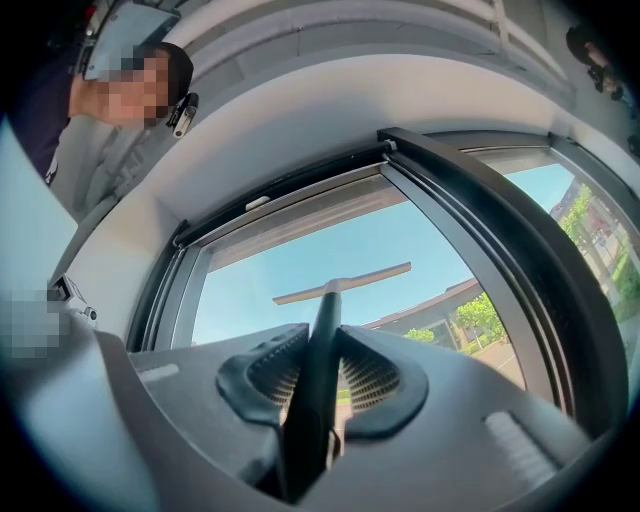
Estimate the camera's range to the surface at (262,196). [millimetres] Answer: 384 mm.
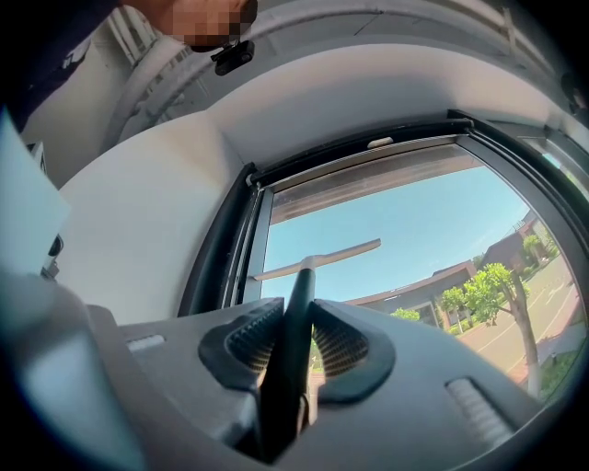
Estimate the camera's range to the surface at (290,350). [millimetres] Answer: 80 mm.
